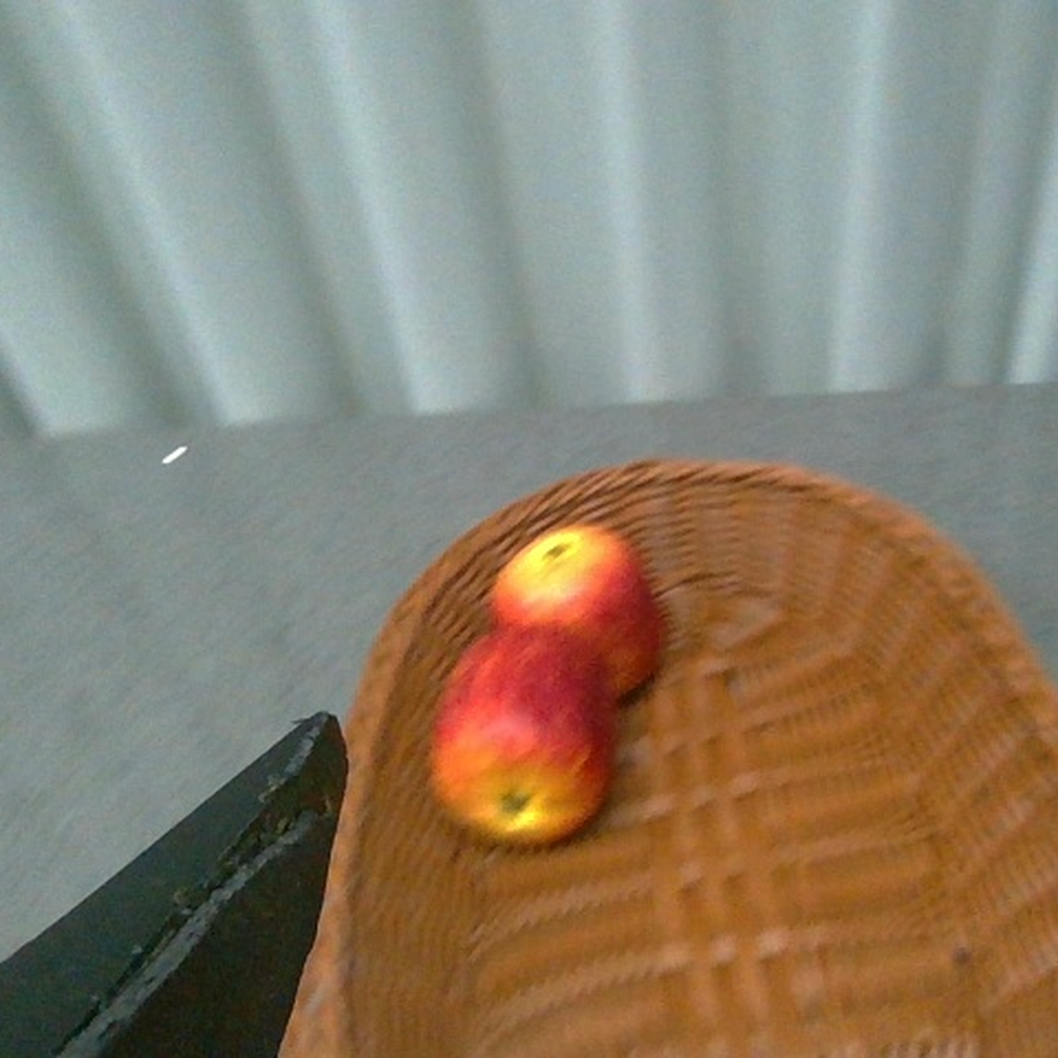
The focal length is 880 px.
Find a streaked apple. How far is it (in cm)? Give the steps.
Pixel: (578, 578)
Edges: (516, 554), (661, 641)
Span in pixels = √((661 − 516)² + (641 − 554)²) = 169 px
Real span ≈ 6.9 cm
Depth = focal length × real span / span in pixels = 880 × 6.9 / 169 = 35.9 cm
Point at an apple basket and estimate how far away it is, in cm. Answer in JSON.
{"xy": [827, 865], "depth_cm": 29.8}
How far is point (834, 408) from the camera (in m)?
0.568
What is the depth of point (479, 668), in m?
0.298
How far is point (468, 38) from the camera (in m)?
0.525
